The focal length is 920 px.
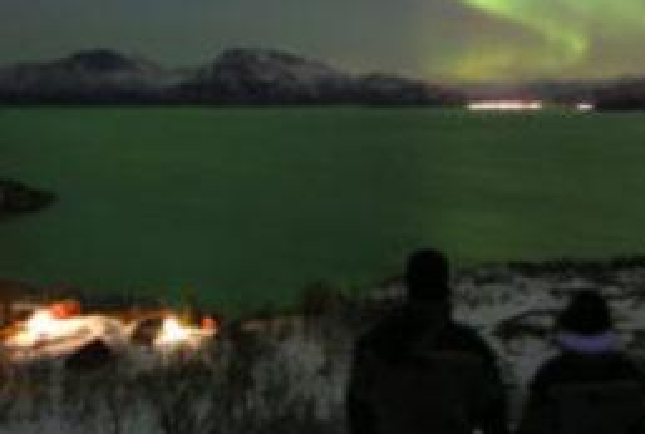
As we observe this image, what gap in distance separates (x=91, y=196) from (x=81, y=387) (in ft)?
159

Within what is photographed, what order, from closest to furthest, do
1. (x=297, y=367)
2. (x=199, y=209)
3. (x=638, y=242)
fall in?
(x=297, y=367), (x=638, y=242), (x=199, y=209)

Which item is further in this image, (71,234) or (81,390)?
(71,234)

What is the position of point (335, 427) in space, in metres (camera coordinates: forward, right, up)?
(12.83, 0.20, -2.89)

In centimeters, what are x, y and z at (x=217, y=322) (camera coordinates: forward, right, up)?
(2365, -260, -264)

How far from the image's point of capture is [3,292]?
29.2 metres

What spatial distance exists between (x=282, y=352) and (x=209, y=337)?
2504 mm

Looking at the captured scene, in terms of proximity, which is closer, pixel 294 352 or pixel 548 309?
pixel 294 352

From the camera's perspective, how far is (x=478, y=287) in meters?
28.4

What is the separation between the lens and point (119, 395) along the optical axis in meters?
16.2

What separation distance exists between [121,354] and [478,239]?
102 ft

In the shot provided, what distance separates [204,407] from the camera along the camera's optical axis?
15727 millimetres

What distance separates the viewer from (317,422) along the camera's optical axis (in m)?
13.3

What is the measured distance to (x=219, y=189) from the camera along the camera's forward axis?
72.2 metres

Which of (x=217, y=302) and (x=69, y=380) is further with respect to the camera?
(x=217, y=302)

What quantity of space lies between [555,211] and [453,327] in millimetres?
56872

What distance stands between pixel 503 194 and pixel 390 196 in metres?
9.49

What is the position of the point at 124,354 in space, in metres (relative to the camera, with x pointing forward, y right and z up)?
(20.01, -4.13, -2.90)

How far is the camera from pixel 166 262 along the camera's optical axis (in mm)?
39544

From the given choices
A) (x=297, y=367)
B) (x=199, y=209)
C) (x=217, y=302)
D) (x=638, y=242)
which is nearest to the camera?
(x=297, y=367)

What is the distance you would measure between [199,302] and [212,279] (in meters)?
4.71

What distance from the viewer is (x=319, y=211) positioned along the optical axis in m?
58.5

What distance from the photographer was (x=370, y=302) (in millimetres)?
23860
